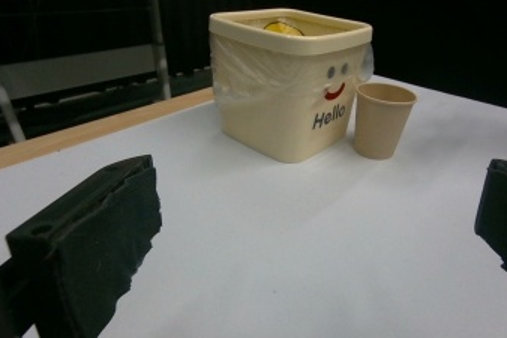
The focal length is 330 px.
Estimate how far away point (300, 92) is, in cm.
35.3
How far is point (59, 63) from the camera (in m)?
1.618
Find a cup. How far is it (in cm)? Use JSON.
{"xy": [378, 128], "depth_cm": 39.4}
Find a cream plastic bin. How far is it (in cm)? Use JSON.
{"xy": [291, 56], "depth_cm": 33.0}
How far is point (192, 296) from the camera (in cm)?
23.7
